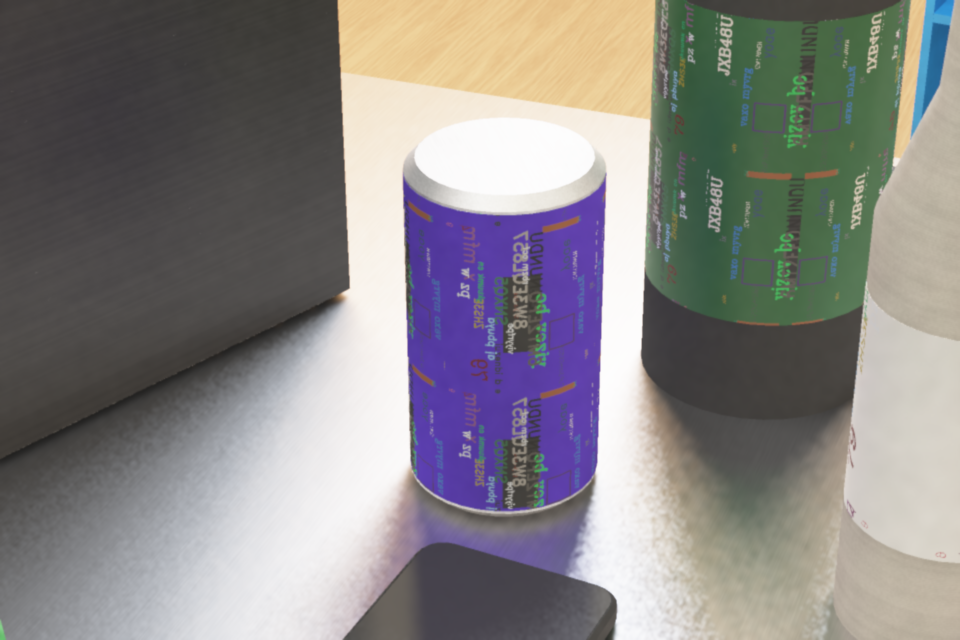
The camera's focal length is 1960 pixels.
[request] What's the end-to-end length of the can?
a. 270 millimeters
b. 32 millimeters
c. 133 millimeters
d. 66 millimeters
[reply] c
[request] Depth of the can from the viewer?
a. 191 millimeters
b. 623 millimeters
c. 345 millimeters
[reply] b
[request] For a two-finger grasp, how wide is the can?
a. 132 millimeters
b. 64 millimeters
c. 31 millimeters
[reply] b
